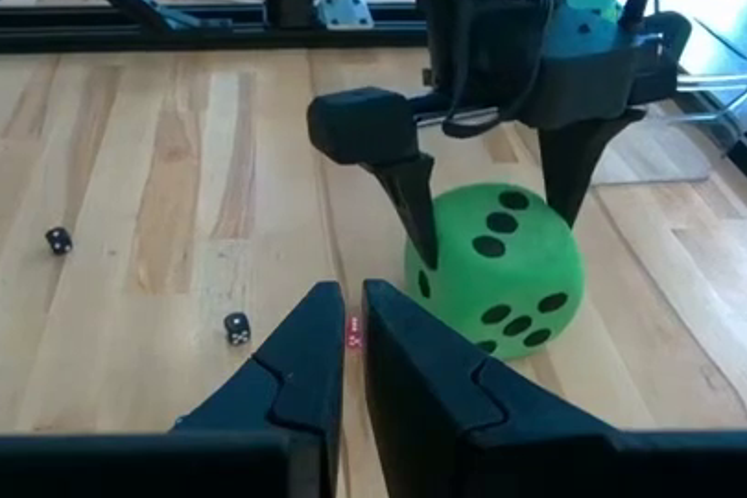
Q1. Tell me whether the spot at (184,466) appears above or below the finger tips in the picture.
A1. The spot at (184,466) appears below the finger tips in the picture.

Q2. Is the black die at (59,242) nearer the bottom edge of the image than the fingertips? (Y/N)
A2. N.

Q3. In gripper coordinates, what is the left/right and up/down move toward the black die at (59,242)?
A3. The sideways and vertical offset from the gripper's axis to the black die at (59,242) is 179 mm to the left and 107 mm down.

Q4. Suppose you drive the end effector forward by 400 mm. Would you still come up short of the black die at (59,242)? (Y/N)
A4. N.

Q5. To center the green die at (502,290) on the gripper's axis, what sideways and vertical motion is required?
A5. To line the gripper up with the green die at (502,290) in its own frame, it should move 89 mm to the right and 88 mm down.

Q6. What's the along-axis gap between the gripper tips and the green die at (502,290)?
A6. The forward distance from the fingertips along the tool axis to the green die at (502,290) is 177 mm.

